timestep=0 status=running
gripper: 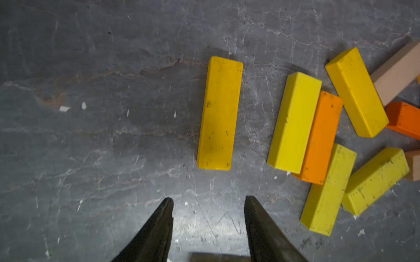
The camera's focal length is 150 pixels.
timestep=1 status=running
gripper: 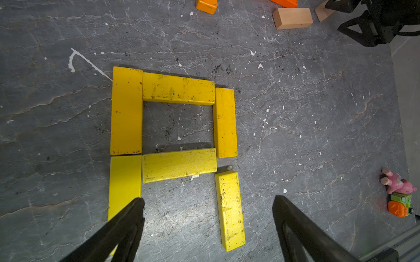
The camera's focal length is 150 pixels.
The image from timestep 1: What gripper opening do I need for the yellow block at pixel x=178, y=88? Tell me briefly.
About 0.032 m, judging by the image.

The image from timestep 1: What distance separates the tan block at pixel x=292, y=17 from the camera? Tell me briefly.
Its depth is about 0.273 m.

